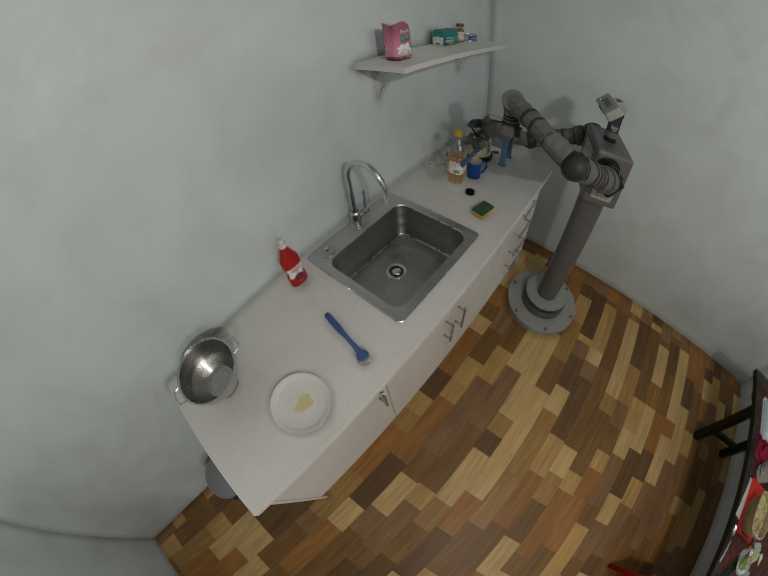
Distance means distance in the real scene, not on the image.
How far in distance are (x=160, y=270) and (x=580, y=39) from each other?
2245 mm

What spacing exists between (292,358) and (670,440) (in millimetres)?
2445

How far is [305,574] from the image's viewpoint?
44.12 inches

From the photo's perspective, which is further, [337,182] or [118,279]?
[337,182]

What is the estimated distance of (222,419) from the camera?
2.792 feet

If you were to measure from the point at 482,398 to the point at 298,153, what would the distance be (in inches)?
63.51

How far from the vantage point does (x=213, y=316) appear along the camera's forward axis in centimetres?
100.9

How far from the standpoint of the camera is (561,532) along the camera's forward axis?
1109 mm

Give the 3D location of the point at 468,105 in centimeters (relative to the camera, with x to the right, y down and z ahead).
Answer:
(53.2, -115.0, 162.4)

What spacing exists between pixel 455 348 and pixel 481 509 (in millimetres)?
1022

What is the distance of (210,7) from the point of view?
0.442 meters

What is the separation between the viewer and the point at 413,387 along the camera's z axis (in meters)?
1.462

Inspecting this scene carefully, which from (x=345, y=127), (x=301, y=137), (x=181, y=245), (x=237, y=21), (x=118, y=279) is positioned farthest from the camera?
(x=345, y=127)

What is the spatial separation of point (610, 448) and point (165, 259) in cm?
241.9

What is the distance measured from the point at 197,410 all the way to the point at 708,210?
281.5cm

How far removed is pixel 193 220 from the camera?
2.547 ft

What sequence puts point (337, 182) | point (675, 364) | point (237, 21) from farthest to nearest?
point (675, 364)
point (337, 182)
point (237, 21)

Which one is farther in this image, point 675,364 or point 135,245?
point 675,364

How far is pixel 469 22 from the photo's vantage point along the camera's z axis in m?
1.175

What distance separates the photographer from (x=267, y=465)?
760 mm

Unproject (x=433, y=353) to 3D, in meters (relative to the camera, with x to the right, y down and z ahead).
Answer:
(0.235, 0.310, 1.403)

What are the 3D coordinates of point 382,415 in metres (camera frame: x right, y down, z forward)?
(-0.007, 0.571, 1.277)

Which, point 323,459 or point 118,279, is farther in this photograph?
point 323,459
